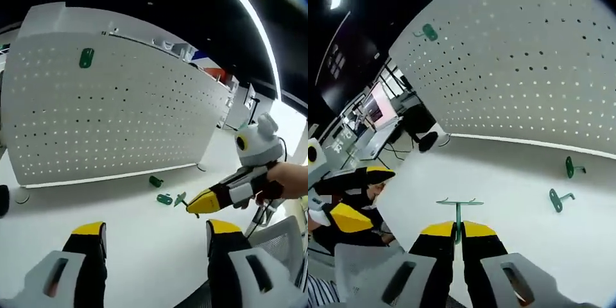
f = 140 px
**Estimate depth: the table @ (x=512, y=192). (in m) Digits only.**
0.243

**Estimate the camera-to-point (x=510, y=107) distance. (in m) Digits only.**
0.257

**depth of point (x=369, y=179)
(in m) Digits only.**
0.178

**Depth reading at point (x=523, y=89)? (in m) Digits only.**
0.206

